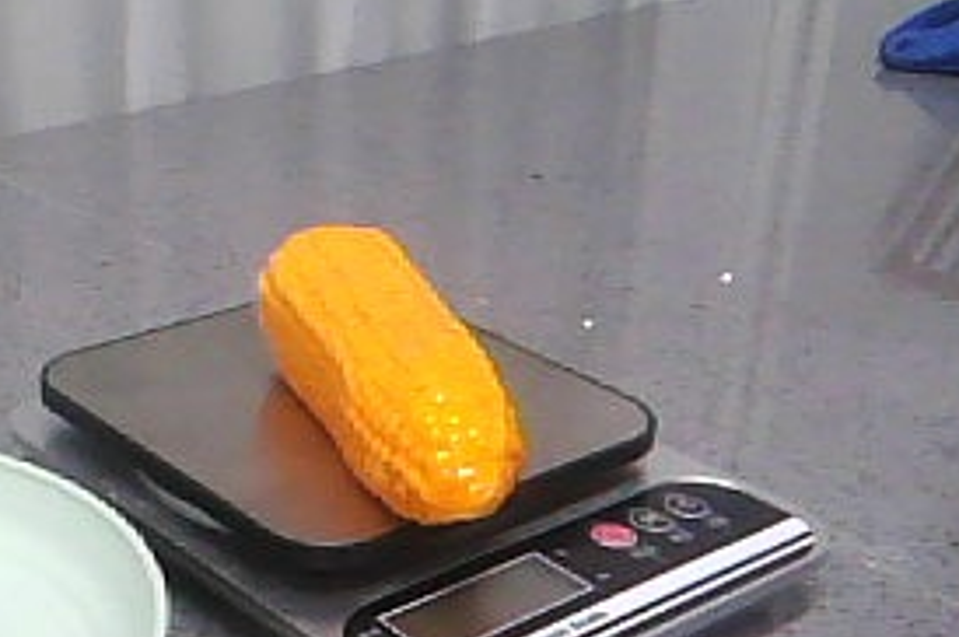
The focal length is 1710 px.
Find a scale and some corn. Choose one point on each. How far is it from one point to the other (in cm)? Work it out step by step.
Scale: pixel (467, 631), depth ≈ 40.9 cm
Corn: pixel (414, 404), depth ≈ 42.0 cm
Difference across the image ≈ 5.6 cm
Depth difference = 42.0 - 40.9 = 1.1 cm
Distance = √(difference across the image² + depth difference²) = √(5.6² + 1.1²) = 5.7 cm
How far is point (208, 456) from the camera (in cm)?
46.1
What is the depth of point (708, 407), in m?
0.570
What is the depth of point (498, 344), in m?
0.523
